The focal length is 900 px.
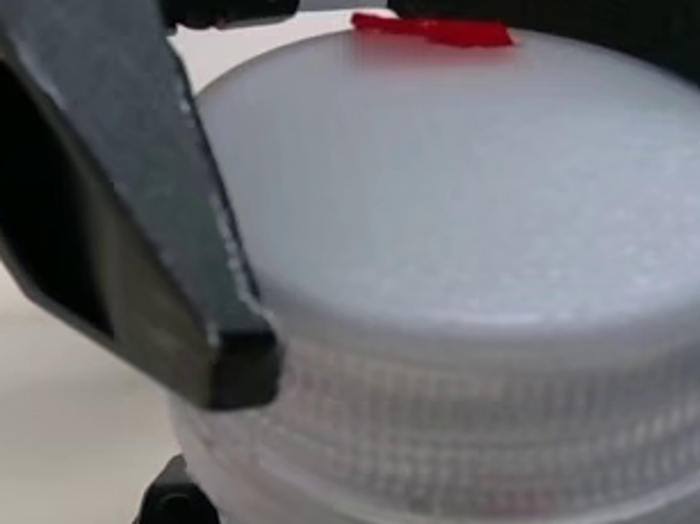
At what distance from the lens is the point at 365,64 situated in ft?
0.201

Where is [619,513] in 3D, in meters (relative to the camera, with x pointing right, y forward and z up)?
(0.015, 0.050, -0.014)

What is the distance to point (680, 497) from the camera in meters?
0.051

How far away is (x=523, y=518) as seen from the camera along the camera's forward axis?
4.8cm

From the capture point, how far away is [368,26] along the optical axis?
0.064 metres

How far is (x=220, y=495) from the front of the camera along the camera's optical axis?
0.054 m

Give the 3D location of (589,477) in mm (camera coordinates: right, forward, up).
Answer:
(13, 49, -12)

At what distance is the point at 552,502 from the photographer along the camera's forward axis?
0.048m

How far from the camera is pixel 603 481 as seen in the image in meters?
0.049

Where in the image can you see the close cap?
[493, 254]

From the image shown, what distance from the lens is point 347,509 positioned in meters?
0.049
